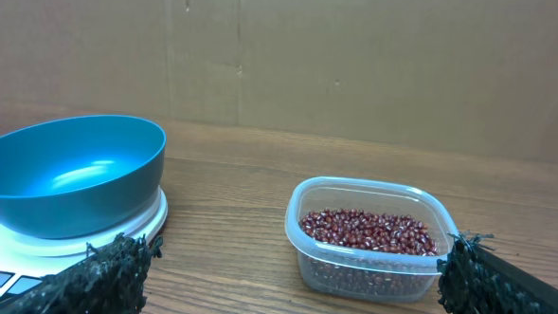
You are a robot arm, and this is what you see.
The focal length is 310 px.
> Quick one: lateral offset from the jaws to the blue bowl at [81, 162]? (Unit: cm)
27.1 centimeters to the left
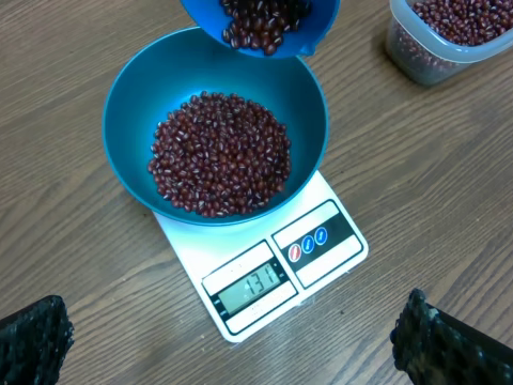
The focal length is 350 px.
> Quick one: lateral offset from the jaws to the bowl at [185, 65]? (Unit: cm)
4.8 centimeters to the left
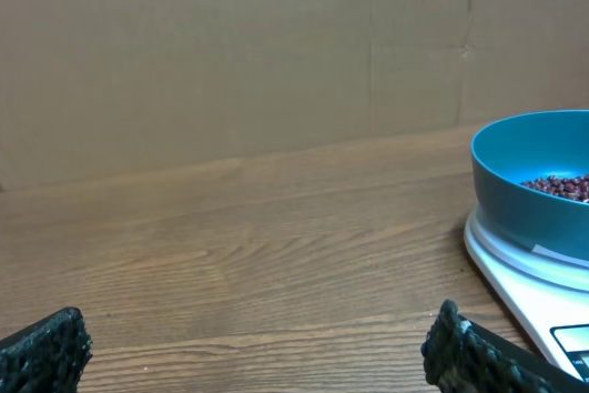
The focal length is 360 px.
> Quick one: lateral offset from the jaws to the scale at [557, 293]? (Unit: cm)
21.6 centimeters to the right
